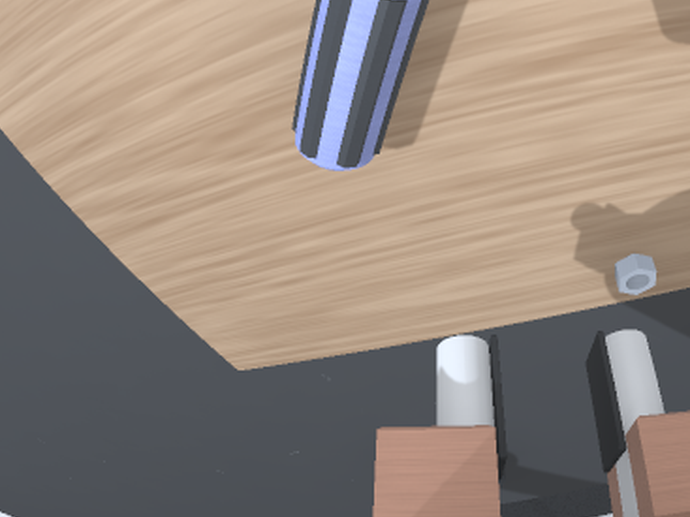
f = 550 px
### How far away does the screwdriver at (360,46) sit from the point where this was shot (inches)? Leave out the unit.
5

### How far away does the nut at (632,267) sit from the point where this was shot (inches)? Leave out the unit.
8

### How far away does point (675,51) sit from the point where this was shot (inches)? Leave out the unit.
5

